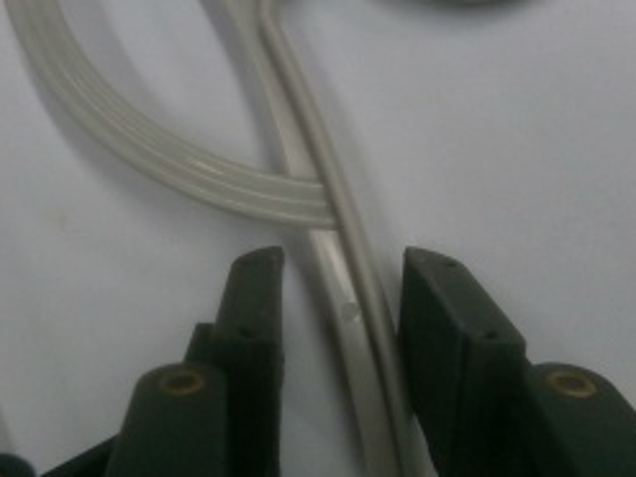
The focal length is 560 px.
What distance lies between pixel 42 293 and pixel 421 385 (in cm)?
7.8

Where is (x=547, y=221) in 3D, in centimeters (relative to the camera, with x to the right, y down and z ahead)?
(4.7, -0.3, 11.8)

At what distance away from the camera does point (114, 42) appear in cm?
12.6

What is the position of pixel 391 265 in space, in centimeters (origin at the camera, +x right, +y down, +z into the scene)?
(1.3, 0.5, 9.9)

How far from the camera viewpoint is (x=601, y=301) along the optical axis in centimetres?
11.4

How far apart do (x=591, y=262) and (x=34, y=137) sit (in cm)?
12.0

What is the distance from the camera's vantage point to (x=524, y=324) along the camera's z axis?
0.367ft

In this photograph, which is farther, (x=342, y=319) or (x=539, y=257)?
(x=539, y=257)

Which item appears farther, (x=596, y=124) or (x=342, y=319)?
(x=596, y=124)

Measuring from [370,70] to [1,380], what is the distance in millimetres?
101

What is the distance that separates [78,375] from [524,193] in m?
0.098

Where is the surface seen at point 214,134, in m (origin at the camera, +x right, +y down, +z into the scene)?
(-0.022, -0.022, 0.120)

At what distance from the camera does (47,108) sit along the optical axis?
0.120 metres

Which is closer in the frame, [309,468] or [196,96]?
[309,468]

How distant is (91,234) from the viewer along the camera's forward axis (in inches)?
4.48

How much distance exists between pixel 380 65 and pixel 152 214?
0.197ft

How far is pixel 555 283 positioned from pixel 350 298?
1.96 inches

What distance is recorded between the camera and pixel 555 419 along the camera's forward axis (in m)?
0.061

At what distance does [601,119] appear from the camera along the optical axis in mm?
125

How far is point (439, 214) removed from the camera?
0.118 metres

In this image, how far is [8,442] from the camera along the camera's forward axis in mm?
103
